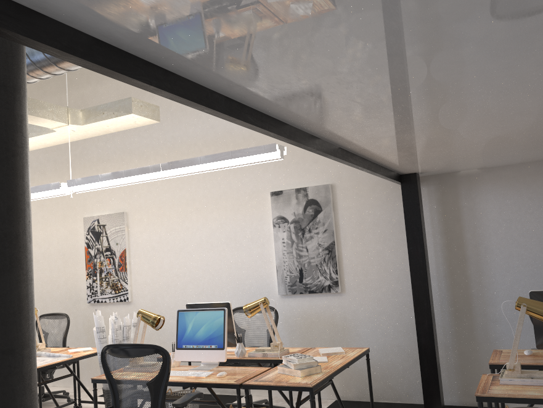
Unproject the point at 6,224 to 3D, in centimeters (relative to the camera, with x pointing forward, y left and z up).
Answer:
(213, 104, -8)

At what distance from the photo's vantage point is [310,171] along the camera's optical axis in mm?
6180

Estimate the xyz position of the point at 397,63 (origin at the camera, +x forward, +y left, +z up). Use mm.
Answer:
(2089, -479, 536)

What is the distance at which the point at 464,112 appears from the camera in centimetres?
297

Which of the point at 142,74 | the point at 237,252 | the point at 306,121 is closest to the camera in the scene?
the point at 142,74

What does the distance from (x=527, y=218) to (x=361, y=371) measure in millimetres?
2285

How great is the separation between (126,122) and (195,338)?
2481 millimetres

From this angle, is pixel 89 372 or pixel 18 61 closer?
pixel 18 61

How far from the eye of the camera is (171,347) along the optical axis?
22.6 ft

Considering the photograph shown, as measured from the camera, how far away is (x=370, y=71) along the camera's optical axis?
2.16 m

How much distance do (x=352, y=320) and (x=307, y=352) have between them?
47.4 inches

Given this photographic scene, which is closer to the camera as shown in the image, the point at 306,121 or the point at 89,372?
the point at 306,121

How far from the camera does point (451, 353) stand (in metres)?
5.44

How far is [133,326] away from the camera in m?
5.76

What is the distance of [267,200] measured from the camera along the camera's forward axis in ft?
21.0

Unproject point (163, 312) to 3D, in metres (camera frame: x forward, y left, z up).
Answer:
(6.95, 1.38, -1.38)

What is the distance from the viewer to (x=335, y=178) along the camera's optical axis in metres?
6.05

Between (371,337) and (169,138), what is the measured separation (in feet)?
11.5

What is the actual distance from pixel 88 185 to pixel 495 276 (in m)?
4.11

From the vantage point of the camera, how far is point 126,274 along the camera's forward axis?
23.6 feet

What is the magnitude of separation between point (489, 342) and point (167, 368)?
326cm

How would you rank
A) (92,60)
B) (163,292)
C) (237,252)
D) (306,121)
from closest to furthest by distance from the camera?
(92,60) → (306,121) → (237,252) → (163,292)

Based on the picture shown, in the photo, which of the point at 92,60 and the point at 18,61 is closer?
the point at 92,60
